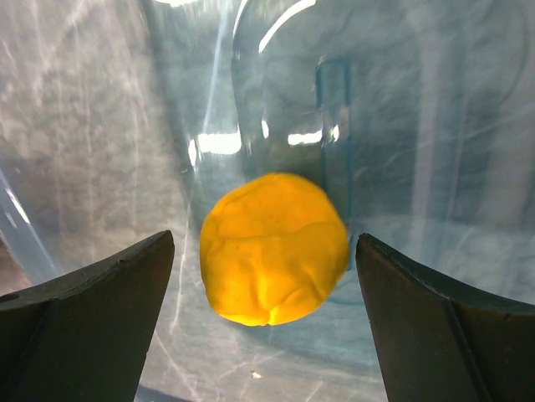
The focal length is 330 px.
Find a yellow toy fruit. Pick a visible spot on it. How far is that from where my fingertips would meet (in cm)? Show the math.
Where the fingertips would meet: pixel (262, 240), depth ≈ 14.9 cm
Yellow toy fruit: pixel (276, 247), depth ≈ 13.6 cm
Ahead = object depth - fingertip depth = 13.6 - 14.9 = -1.3 cm
Right of the fingertips ≈ 0.6 cm
Down from the fingertips ≈ 0.1 cm
Straight-line distance = sqrt(ahead^2 + right^2 + down^2) = sqrt((-1.3)^2 + 0.6^2 + 0.1^2) = 1.4 cm
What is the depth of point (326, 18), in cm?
13.2
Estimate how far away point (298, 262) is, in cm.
13.4
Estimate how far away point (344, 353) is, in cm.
22.7
